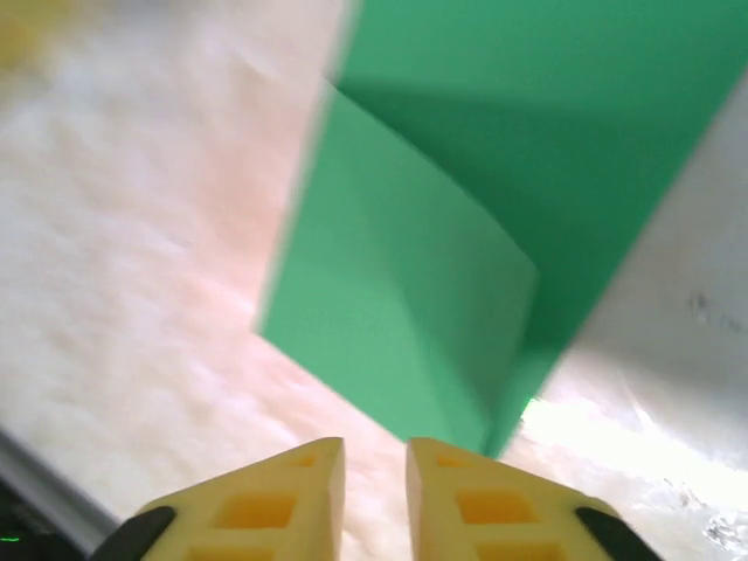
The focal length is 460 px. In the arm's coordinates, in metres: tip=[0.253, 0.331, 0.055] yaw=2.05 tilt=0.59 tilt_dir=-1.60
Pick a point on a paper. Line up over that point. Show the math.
Paper: pixel (409, 304)
Where the gripper would land: (459, 380)
Offset right in the image ≈ -0.016 m
Offset up in the image ≈ 0.021 m
Image right, in the arm's axes = (cos(yaw), sin(yaw)) = (cos(2.05), sin(2.05)) = (-0.461, 0.887)
Image up, in the arm's axes = (-sin(yaw), cos(yaw)) = (-0.887, -0.461)
Move = offset right × image right + offset up × image up = -0.016 × (-0.461, 0.887) + 0.021 × (-0.887, -0.461) = (-0.011, -0.024) m
New position = tip + move = (0.253, 0.331) + (-0.011, -0.024) = (0.242, 0.307) m
Distance to move = √((-0.011)² + (-0.024)²) = 0.026 m
Lined up before the move (within 0.02 m)? 0.026 ≥ 0.02, so no
